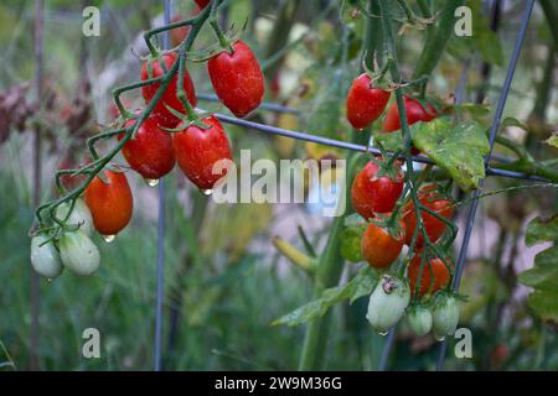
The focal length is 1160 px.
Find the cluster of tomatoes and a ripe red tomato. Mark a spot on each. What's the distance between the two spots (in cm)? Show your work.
Cluster of tomatoes: pixel (399, 224), depth ~ 69.6 cm
Ripe red tomato: pixel (237, 79), depth ~ 67.1 cm
Offset in the image plane ~ 12.8 cm
Depth offset = 69.6 - 67.1 = 2.5 cm
Distance = sqrt(offset in the image plane**2 + depth offset**2) = sqrt(12.8**2 + 2.5**2) = 13.0 cm
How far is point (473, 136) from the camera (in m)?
0.716
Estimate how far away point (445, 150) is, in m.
0.703
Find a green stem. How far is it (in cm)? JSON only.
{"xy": [324, 281], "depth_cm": 87.5}
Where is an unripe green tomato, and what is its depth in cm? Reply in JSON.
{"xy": [387, 303], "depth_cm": 68.6}
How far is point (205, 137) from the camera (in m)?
0.667
